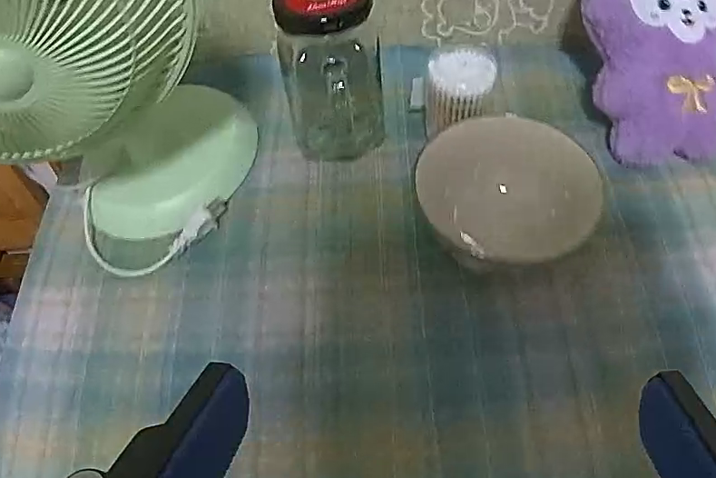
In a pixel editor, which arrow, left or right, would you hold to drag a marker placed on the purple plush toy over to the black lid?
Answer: left
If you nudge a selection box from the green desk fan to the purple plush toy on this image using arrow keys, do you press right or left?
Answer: right
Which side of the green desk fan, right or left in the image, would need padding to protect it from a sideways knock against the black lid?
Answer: right
